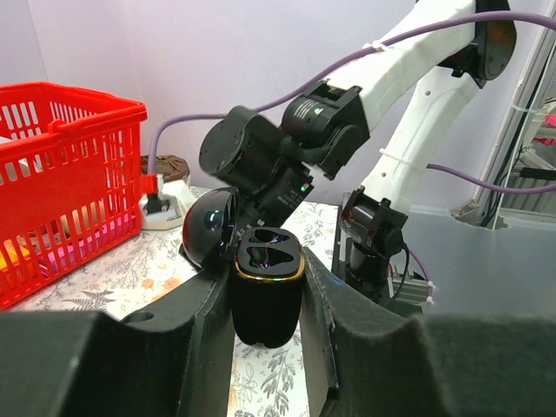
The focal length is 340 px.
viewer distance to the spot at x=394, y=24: 62.5 cm
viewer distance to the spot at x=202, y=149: 31.3 cm
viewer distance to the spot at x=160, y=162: 62.3 cm
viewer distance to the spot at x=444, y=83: 42.5 cm
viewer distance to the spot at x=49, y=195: 46.2 cm
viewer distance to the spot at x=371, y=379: 4.8 cm
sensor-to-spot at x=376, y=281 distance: 53.4 cm
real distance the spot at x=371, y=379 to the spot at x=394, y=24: 71.9 cm
